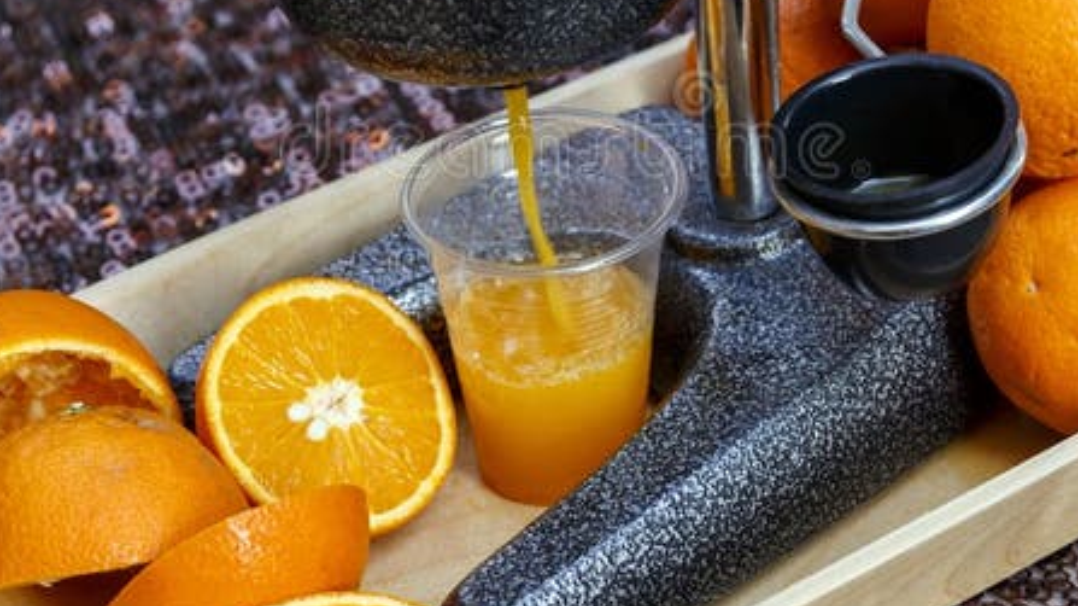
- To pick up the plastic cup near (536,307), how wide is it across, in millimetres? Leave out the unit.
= 60
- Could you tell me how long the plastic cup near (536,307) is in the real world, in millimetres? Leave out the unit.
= 111
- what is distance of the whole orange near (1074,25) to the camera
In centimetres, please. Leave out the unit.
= 104.5
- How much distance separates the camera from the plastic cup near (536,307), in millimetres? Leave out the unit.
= 1057
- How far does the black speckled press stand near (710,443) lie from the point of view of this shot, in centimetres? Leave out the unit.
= 104.2
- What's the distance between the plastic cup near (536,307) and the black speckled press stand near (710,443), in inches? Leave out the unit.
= 2.5
